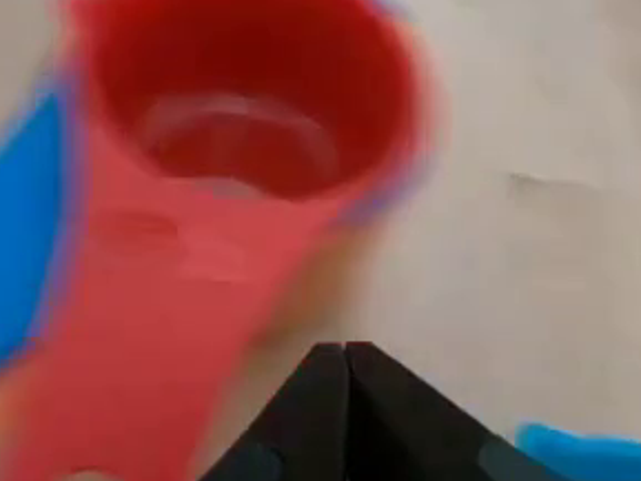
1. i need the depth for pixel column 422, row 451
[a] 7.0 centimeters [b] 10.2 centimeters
a
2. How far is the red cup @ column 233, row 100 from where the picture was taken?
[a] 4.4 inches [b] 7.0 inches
b
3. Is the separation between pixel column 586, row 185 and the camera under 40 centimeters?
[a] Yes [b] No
a
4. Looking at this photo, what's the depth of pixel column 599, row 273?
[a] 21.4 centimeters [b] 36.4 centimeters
a
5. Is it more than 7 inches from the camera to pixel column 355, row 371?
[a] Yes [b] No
b
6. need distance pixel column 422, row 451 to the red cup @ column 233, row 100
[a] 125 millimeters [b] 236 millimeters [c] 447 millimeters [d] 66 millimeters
a
